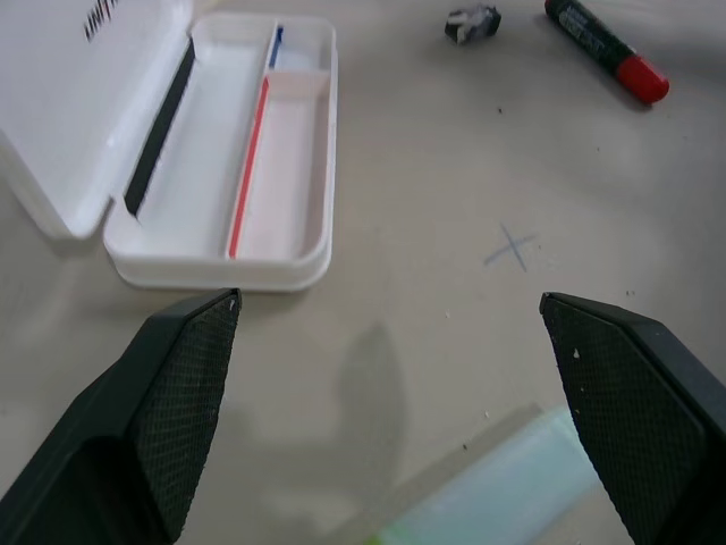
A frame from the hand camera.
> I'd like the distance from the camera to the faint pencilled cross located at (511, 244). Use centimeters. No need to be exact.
Somewhere near 19 centimeters.
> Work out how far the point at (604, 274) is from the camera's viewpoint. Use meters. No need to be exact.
0.19 meters, roughly.
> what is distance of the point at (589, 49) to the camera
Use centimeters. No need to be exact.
Roughly 29 centimeters.
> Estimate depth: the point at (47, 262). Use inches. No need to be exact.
About 7 inches from the camera.
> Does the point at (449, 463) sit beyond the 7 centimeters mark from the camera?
yes
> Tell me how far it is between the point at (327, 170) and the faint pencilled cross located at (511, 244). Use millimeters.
88 millimeters or so.
